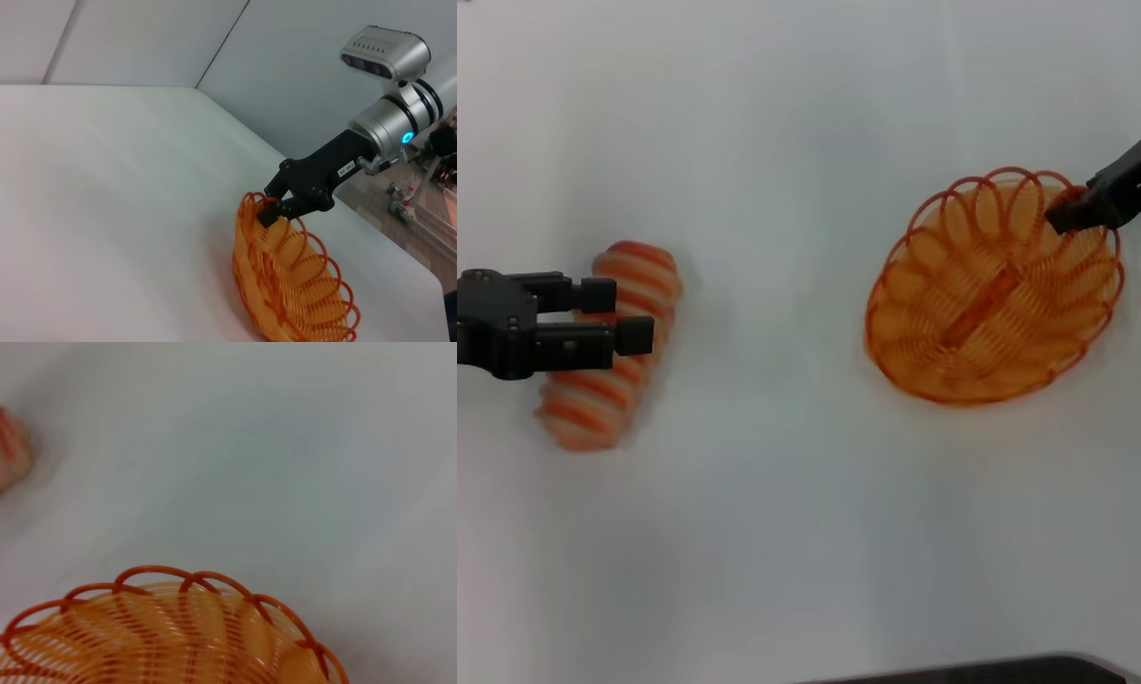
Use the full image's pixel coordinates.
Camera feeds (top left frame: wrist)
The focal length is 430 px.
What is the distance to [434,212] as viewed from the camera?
413.4cm

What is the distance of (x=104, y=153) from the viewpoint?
485 millimetres

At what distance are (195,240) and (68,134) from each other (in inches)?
7.18

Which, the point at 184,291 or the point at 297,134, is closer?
the point at 184,291

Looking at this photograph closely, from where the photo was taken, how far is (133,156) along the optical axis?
0.519 meters

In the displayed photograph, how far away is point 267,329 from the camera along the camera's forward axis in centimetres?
37.0

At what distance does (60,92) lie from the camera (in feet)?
1.798

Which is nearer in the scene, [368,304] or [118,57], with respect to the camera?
[368,304]

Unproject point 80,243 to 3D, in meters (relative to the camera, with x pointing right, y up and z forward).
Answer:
(-0.115, -0.057, 0.353)

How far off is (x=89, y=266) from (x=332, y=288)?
9.36 inches

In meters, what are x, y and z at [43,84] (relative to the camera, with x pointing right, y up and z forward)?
(-0.223, 0.110, 0.545)

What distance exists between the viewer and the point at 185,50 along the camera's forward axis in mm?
777

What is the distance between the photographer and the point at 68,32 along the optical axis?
525mm

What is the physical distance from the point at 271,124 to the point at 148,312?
2.043 feet

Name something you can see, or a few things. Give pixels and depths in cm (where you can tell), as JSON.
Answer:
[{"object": "basket", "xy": [286, 285]}, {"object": "counter", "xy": [107, 199], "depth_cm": 42.1}]

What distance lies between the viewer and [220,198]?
0.553 meters

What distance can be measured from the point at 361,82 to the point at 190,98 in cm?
32.6

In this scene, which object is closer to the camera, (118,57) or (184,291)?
(184,291)
